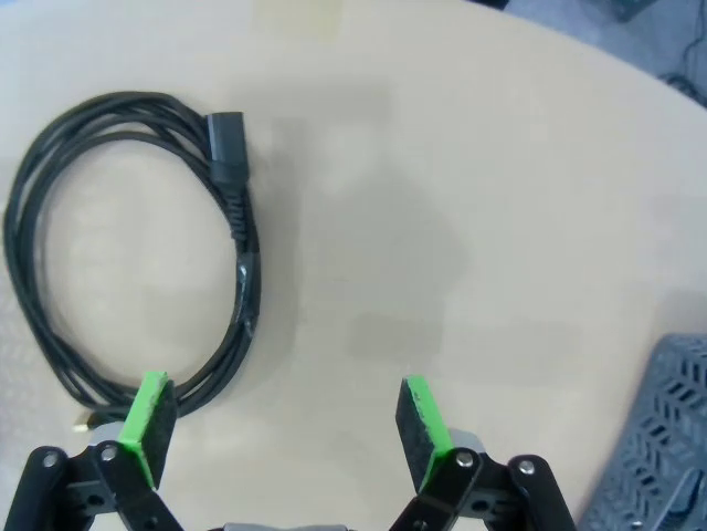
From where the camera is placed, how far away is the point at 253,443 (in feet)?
0.70

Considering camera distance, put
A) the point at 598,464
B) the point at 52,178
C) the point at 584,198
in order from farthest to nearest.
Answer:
1. the point at 598,464
2. the point at 584,198
3. the point at 52,178

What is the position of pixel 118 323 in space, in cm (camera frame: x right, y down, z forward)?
(-13.0, 2.7, 19.7)

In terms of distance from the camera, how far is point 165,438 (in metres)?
0.11

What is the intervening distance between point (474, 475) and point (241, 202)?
143mm

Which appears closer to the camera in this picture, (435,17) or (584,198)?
(435,17)

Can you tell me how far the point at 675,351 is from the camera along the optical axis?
0.663ft

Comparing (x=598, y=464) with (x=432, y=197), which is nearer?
(x=432, y=197)

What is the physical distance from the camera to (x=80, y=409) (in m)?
0.20

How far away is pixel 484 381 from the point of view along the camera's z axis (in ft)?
0.71

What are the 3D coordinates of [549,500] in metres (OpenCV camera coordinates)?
(0.044, 0.050, 0.073)

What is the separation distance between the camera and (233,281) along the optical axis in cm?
19.7

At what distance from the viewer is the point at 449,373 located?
214mm

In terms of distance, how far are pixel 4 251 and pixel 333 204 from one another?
193 mm

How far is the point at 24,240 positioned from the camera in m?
0.17

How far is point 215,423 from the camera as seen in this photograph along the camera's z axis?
21.1 centimetres

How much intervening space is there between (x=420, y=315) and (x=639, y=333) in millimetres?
157

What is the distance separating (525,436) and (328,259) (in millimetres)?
166

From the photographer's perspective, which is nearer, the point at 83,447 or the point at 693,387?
the point at 693,387

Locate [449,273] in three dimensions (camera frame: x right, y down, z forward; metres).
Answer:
(0.049, -0.001, 0.203)

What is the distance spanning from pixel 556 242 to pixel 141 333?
0.23 metres

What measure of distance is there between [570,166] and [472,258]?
78mm

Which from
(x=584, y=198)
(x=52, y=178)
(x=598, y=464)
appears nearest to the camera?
(x=52, y=178)
